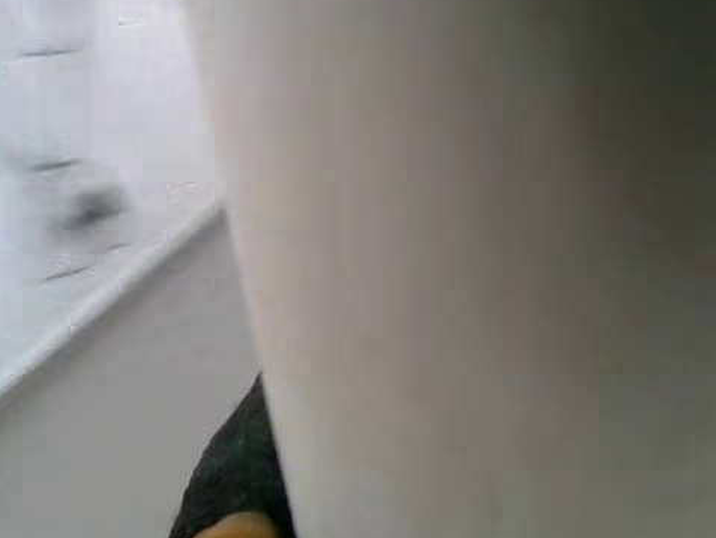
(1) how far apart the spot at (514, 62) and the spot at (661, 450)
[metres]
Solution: 0.035
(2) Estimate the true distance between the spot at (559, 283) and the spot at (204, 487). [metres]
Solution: 0.041
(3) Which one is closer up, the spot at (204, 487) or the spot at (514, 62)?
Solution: spot at (514, 62)
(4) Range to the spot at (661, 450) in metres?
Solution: 0.051
